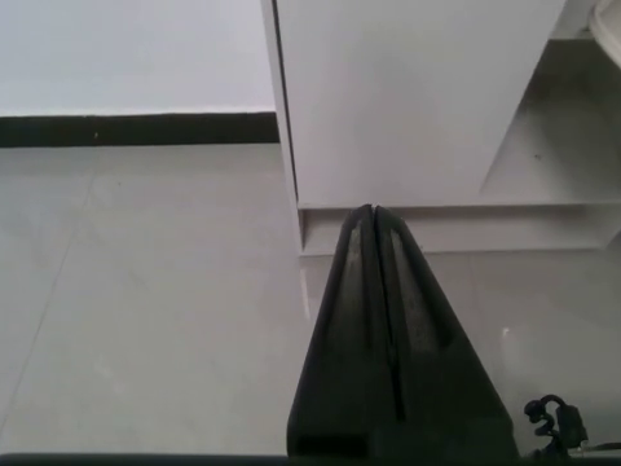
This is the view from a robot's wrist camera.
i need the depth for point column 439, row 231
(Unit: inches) 23 inches.
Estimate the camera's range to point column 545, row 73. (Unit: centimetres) 58 centimetres.
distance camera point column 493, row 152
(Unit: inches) 17 inches.
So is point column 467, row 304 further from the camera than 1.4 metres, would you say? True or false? False.
